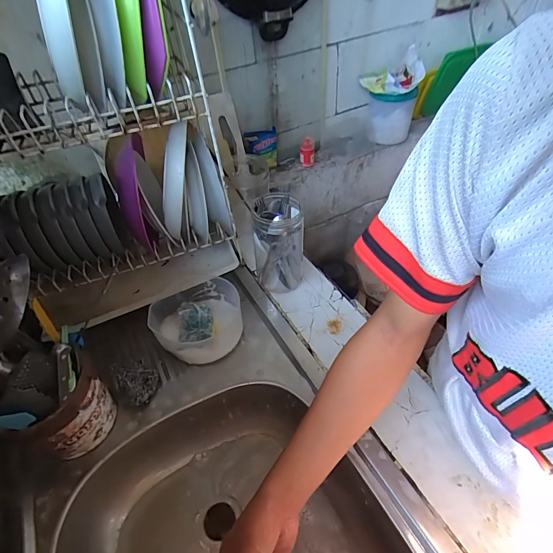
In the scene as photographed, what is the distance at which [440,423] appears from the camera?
0.484 metres

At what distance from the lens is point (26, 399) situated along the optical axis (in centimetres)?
33.7

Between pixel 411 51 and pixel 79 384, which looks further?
pixel 411 51

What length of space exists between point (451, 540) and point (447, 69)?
127.4 centimetres

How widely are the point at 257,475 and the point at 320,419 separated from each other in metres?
0.256

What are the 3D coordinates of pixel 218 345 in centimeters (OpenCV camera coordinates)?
(-9.7, 11.5, 57.1)

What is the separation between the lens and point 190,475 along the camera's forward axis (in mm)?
548

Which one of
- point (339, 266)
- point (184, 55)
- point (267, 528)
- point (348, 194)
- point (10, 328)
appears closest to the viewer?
point (10, 328)

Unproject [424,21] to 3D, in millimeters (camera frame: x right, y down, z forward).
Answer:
(449, -772, 1035)

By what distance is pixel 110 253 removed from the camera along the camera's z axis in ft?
2.042

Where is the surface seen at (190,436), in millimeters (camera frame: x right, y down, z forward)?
(-141, 261, 558)

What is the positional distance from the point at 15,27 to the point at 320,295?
2.480 ft

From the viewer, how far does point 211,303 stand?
0.651 m

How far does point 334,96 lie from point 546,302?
39.77 inches

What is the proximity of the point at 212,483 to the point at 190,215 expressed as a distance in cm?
45.8

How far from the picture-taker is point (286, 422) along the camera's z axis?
0.595 meters

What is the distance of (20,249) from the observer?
536 millimetres

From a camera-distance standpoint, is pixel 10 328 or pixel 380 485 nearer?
pixel 10 328

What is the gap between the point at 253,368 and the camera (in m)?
0.565

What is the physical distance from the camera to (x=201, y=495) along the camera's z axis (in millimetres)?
531

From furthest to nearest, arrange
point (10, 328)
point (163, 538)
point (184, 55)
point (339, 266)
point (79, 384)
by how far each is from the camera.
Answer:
1. point (339, 266)
2. point (184, 55)
3. point (163, 538)
4. point (79, 384)
5. point (10, 328)

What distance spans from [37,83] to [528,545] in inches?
36.99

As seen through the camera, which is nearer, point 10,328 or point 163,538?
point 10,328
